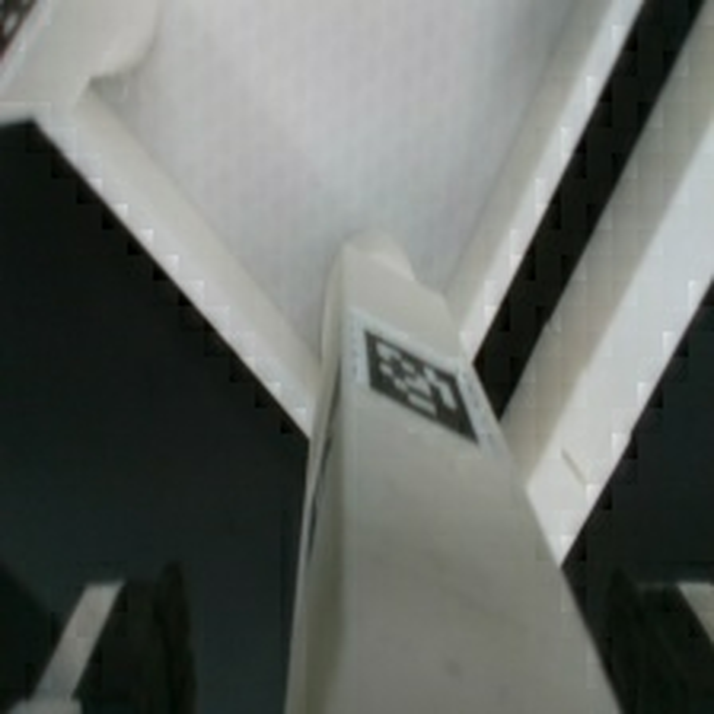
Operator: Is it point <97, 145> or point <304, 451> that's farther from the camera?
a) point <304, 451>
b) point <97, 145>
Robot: a
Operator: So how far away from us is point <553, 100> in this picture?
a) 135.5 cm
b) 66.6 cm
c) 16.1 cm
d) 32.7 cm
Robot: c
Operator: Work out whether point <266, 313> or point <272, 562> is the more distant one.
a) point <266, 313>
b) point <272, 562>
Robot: b
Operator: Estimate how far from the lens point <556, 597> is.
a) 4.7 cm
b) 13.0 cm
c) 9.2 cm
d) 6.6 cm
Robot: d
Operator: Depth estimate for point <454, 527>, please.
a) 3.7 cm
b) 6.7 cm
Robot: b
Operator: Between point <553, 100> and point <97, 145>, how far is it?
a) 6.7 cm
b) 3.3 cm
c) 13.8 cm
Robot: c
